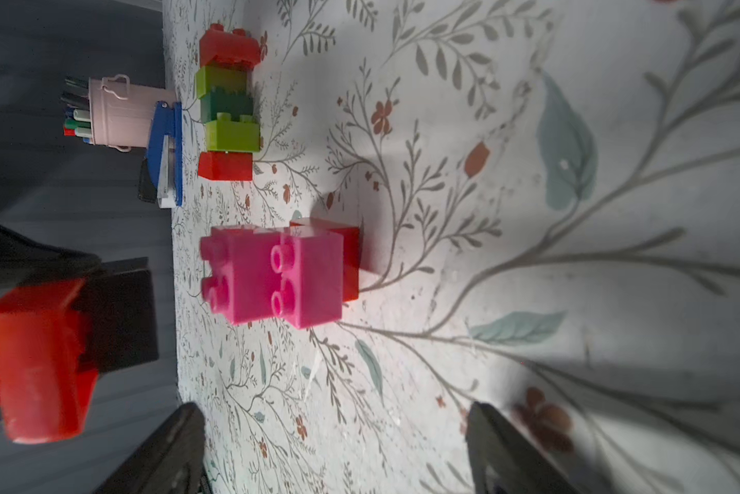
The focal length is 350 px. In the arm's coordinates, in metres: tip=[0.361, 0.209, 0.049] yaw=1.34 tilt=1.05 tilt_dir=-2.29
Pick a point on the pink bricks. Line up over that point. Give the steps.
Pink bricks: at (272, 276)
Spot straight below the gripper: (445, 383)
Error right in the image ≈ -0.048 m
Error up in the image ≈ 0.031 m
Image right, in the arm's axes = (cos(yaw), sin(yaw)) = (cos(1.34), sin(1.34)) = (0.229, 0.973)
Image up, in the arm's axes = (-sin(yaw), cos(yaw)) = (-0.973, 0.229)
Move = error right * image right + error up * image up = -0.048 * (0.229, 0.973) + 0.031 * (-0.973, 0.229) = (-0.041, -0.040) m
New position = tip + move = (0.361, 0.209) + (-0.041, -0.040) = (0.320, 0.169) m
Length of the move = sqrt((-0.041)^2 + (-0.040)^2) = 0.057 m
Lined up before the move (within 0.02 m)? 0.057 >= 0.02, so no
